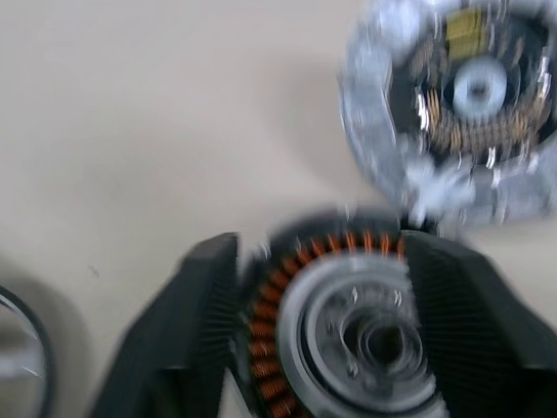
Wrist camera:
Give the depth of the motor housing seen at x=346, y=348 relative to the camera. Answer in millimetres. 122 millimeters
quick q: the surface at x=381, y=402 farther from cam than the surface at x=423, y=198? No
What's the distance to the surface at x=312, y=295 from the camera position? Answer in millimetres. 132 millimeters
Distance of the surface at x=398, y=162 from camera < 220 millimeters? Yes
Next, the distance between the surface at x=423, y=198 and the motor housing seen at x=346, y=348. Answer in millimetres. 58 millimeters
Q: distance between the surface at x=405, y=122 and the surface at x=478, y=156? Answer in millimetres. 27 millimeters
